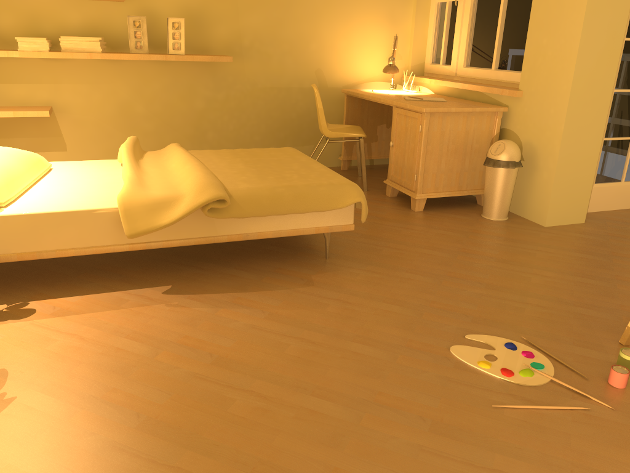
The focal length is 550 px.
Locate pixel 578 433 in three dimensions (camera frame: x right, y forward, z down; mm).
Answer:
(814, 1685, 607)

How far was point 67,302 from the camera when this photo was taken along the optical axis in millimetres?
2380

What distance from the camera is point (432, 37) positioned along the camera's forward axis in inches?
192

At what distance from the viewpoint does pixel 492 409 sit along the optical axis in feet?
5.85

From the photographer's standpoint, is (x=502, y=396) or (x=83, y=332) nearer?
(x=502, y=396)

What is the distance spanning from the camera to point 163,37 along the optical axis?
427 centimetres

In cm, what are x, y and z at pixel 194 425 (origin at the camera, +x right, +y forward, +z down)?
(-37, 166, 57)

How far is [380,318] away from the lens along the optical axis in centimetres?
235

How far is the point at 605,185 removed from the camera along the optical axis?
13.0ft

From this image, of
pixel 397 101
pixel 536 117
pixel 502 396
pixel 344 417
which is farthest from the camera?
pixel 397 101

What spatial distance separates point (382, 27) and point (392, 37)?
0.14 metres

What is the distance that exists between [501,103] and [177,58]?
7.89ft

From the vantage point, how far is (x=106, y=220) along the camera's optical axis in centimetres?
243

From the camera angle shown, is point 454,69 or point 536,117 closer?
point 536,117

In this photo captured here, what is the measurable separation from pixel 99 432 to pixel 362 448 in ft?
2.54

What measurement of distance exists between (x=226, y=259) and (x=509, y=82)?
8.31ft

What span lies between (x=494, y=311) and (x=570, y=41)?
190 centimetres

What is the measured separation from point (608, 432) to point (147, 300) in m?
1.84

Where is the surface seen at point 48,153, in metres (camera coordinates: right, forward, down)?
(-2.07, 4.25, -0.65)

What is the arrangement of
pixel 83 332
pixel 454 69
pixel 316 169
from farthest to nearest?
pixel 454 69, pixel 316 169, pixel 83 332

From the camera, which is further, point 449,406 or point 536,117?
point 536,117

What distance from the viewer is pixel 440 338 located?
2.20 metres

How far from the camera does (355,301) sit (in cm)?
249
